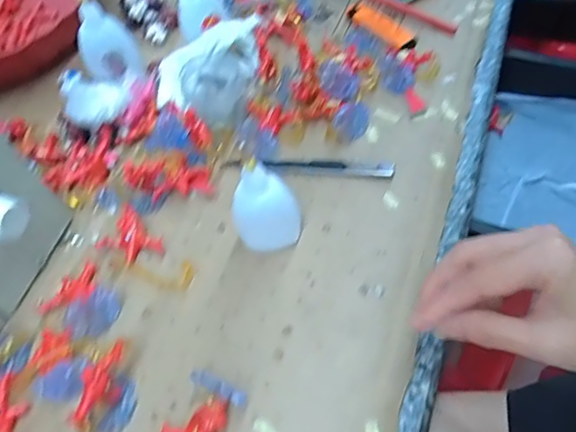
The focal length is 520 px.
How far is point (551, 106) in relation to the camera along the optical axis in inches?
28.40

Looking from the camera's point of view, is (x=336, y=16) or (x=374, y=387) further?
(x=336, y=16)

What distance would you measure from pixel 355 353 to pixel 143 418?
0.459ft

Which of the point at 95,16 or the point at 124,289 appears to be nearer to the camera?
the point at 124,289

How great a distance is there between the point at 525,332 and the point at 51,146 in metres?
0.40

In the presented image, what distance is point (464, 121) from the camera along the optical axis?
43.5cm

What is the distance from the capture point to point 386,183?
40.2 centimetres

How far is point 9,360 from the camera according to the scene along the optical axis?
0.37 metres

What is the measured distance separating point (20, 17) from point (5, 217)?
1.102 feet

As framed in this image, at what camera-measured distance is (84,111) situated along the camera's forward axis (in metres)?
0.43

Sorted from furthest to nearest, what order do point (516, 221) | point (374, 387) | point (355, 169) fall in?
point (516, 221)
point (355, 169)
point (374, 387)

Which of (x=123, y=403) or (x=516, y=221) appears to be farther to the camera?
(x=516, y=221)

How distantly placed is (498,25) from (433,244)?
0.26 meters

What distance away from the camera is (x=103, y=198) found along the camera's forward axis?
431mm

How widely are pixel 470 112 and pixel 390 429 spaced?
0.27m

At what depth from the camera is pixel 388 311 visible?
0.35 m

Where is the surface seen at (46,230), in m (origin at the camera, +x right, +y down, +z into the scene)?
(-0.172, 0.010, 0.386)

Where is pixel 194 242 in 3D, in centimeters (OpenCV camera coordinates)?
(-7.0, 2.0, 39.9)

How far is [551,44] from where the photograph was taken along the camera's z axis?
831 mm

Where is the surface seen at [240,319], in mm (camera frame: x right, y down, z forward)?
(-32, 71, 361)

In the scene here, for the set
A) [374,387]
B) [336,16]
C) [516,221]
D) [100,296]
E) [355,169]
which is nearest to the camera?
[374,387]

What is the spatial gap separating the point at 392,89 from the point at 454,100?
56mm

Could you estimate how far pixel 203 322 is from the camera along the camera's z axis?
36.5cm
